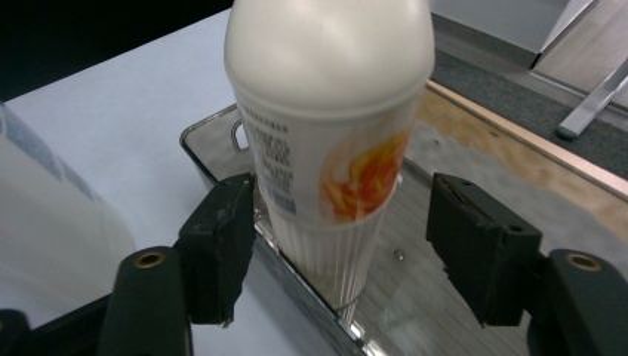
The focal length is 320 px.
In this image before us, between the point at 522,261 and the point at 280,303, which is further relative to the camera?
the point at 280,303

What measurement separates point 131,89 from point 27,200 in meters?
0.241

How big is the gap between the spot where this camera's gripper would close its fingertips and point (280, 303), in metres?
0.127

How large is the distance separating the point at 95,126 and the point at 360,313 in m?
0.301

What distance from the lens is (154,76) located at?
361 mm

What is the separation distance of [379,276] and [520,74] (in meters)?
1.495

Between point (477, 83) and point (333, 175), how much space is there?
1468 millimetres

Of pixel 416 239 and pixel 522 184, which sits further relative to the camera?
pixel 416 239

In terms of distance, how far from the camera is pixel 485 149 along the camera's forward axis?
0.212 meters

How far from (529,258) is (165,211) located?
0.810 feet

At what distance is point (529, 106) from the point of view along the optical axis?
124.2 centimetres

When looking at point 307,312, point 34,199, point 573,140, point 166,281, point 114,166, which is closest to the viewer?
point 166,281

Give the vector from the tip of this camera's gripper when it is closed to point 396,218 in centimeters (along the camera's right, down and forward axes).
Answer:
(5.4, 2.5, 13.1)

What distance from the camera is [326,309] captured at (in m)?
0.135

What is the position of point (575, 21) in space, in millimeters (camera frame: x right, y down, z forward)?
(1221, -726, 1491)

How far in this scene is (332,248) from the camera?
0.122 metres

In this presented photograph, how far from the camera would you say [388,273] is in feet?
0.716

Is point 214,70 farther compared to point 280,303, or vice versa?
point 214,70

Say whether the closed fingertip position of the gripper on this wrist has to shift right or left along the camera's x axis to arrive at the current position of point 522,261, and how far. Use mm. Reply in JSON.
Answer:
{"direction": "right", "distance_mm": 37}

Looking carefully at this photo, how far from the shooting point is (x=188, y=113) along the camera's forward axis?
1.056ft

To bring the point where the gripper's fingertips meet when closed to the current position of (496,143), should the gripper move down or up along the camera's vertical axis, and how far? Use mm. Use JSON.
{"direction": "up", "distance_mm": 28}

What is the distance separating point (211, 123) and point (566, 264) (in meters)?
0.188

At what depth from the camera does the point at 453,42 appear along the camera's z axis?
1512 mm

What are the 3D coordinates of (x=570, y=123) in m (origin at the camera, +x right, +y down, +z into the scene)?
(0.916, -0.191, 1.136)

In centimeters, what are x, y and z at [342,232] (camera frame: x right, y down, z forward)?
(1.0, 1.9, 11.3)

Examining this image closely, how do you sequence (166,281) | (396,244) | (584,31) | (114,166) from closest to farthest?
1. (166,281)
2. (396,244)
3. (114,166)
4. (584,31)

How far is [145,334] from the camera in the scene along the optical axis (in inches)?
1.93
